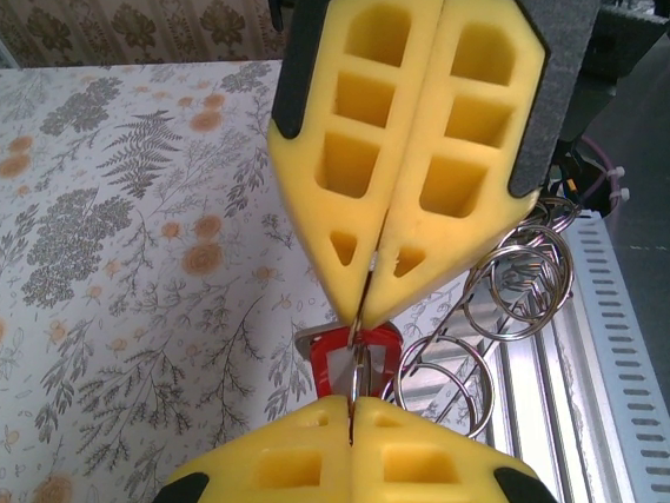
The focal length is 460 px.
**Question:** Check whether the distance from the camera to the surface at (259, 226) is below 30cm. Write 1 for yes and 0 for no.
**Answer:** 0

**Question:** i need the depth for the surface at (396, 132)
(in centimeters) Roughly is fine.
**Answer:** About 8cm

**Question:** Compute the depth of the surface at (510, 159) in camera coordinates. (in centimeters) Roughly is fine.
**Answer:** About 8cm

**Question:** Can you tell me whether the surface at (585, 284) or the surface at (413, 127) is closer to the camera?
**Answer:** The surface at (413, 127)

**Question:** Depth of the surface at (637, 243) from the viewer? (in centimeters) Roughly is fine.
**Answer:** About 42cm

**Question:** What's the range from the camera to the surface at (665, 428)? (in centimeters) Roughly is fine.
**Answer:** About 32cm

